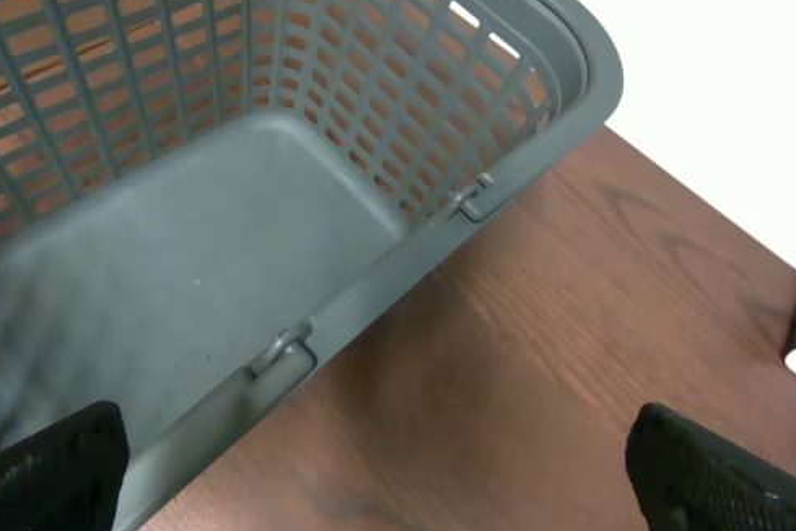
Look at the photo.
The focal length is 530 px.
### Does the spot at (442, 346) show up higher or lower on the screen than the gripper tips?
In the photo, the spot at (442, 346) appears higher than the gripper tips.

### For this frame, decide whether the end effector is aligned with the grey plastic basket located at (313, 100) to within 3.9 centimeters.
No.

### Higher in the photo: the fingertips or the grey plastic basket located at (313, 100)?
The grey plastic basket located at (313, 100) is higher in the photo.

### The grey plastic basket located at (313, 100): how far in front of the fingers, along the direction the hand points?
Roughly 43.8 centimeters ahead of the tips.

